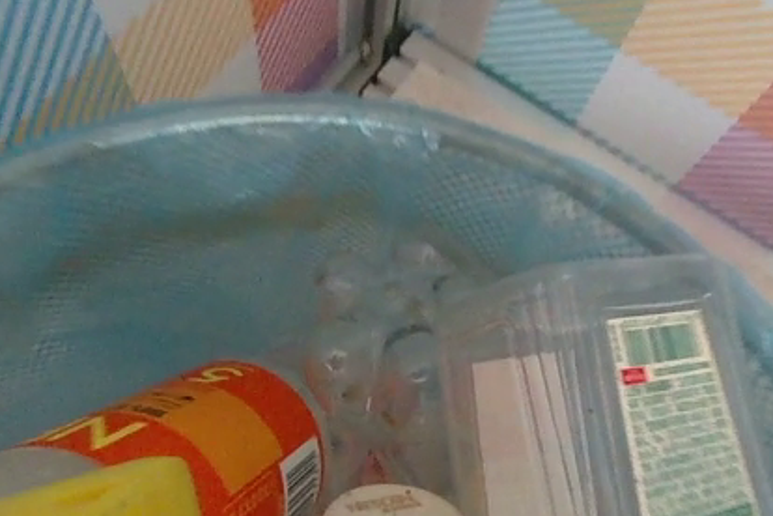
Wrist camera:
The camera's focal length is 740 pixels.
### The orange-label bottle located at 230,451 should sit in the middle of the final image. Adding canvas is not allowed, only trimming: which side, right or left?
Right.

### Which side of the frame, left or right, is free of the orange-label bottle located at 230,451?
Right.

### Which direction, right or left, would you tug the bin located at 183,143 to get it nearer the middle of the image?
Right.

